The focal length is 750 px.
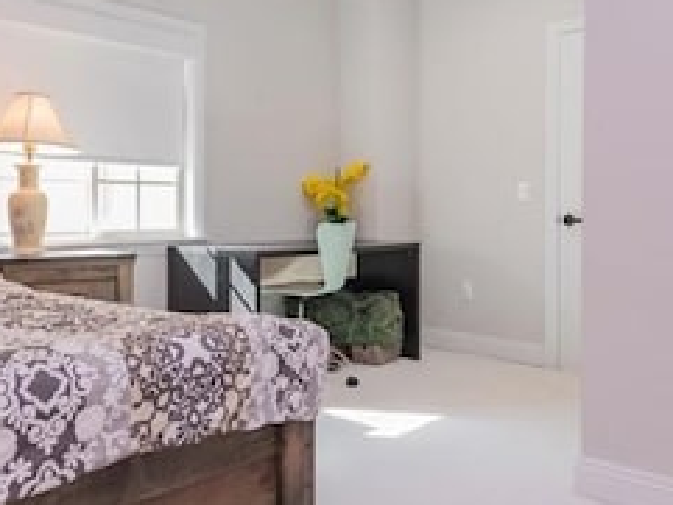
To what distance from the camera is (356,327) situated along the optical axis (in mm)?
4462

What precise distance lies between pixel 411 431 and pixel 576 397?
1.04 m

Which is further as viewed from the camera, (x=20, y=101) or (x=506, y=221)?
(x=506, y=221)

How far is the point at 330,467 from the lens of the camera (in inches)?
108

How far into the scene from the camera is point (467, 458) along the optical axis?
9.35ft

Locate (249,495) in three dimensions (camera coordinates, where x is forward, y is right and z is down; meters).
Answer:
(1.64, -0.19, 0.52)

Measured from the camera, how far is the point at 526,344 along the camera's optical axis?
4532 mm

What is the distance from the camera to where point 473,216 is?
4.75m

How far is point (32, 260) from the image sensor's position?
9.78 ft

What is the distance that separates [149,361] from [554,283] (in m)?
3.39

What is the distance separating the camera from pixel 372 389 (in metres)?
3.90

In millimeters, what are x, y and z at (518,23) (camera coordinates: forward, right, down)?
(4434, 1085, -1383)

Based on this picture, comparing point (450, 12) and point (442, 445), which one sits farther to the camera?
point (450, 12)

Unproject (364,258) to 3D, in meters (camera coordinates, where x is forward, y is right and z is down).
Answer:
(4.51, 0.16, 0.02)

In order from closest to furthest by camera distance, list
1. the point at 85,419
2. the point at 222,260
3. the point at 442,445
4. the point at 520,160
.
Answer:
the point at 85,419 < the point at 442,445 < the point at 222,260 < the point at 520,160

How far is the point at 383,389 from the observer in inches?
153

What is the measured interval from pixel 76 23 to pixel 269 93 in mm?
1334

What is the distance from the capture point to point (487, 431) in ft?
10.5

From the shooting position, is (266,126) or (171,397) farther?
(266,126)

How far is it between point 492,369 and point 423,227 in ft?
3.68

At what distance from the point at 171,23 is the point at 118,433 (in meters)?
3.12

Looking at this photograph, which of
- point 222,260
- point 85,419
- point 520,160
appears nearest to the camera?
point 85,419

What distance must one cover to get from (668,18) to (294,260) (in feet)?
8.41
